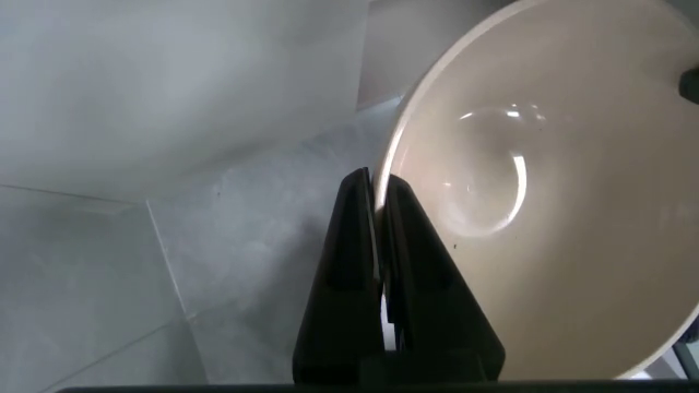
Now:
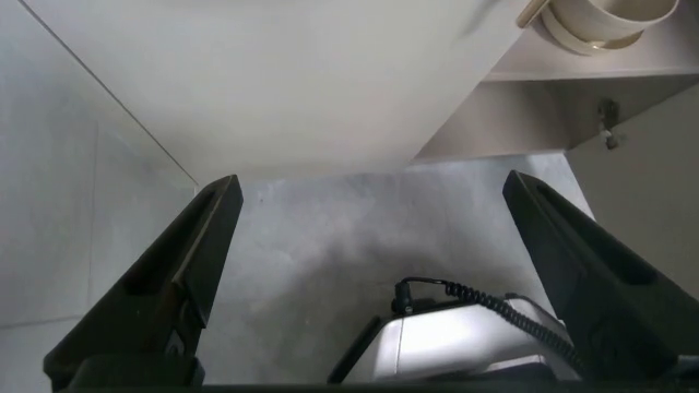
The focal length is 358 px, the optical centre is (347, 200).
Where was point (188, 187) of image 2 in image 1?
[122, 208]
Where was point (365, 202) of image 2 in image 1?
[329, 164]
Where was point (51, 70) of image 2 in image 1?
out of view
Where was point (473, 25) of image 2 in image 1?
out of view
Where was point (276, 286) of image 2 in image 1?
[259, 278]
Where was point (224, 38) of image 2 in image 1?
out of view
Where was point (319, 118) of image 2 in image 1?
[192, 108]
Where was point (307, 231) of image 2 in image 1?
[275, 213]
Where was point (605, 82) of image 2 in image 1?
out of view
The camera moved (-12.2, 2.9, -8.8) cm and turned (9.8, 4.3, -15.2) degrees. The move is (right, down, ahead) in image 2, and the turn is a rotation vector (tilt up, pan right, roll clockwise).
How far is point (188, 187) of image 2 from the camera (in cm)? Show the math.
Match in image 1: (122, 208)
Lens distortion: small
With the camera's turn undone = (122, 208) rotated by (-9.8, -4.3, 15.2) degrees = (80, 204)
Parallax in x = 80 − 188 = -108 px
Pixels from centre = 80 − 347 = -267 px
Depth = (focal length × move right − pixels from centre × move ahead) / parallax = (358 × (-12.2) − (-267) × (-8.8)) / (-108) = (-4367.6 − 2349.6) / (-108) = -6717.2 / (-108) = 62.2 cm
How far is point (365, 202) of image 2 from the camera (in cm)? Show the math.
Match in image 1: (329, 164)
Lens distortion: small
With the camera's turn undone = (329, 164) rotated by (-9.8, -4.3, 15.2) degrees = (304, 218)
Parallax in x = 304 − 365 = -61 px
Pixels from centre = 304 − 347 = -43 px
Depth = (focal length × move right − pixels from centre × move ahead) / parallax = (358 × (-12.2) − (-43) × (-8.8)) / (-61) = (-4367.6 − 378.4) / (-61) = -4746 / (-61) = 77.8 cm
